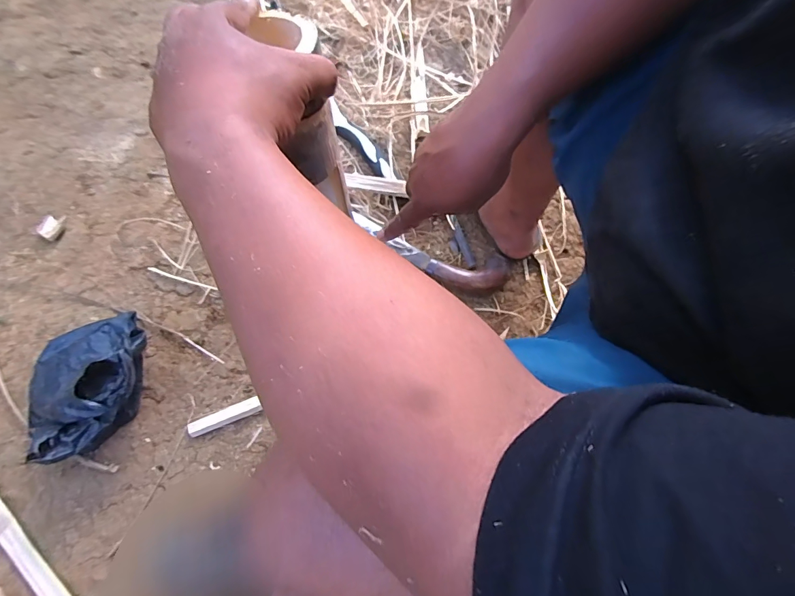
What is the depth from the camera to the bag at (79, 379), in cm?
60.6
